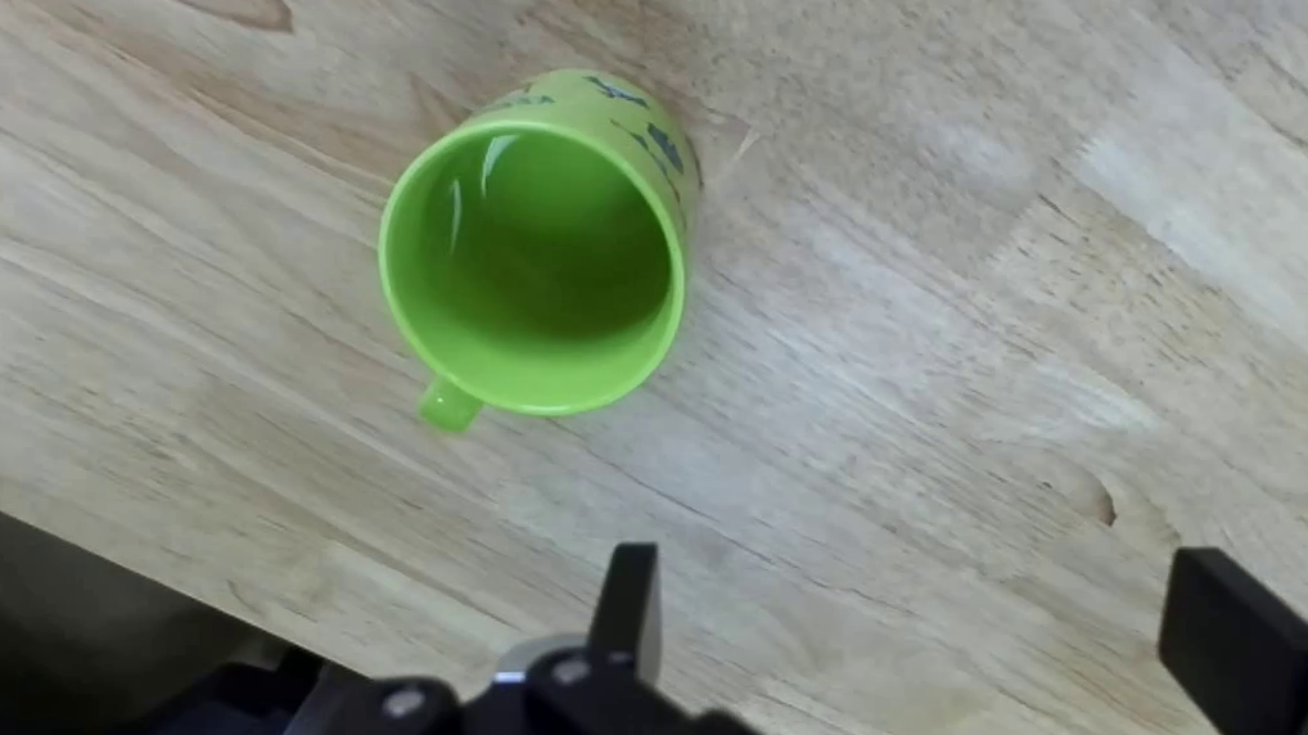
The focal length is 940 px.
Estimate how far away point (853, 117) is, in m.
0.330
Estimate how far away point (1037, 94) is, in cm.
32.5
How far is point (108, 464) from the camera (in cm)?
41.0
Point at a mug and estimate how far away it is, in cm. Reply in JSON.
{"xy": [539, 256], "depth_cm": 34.8}
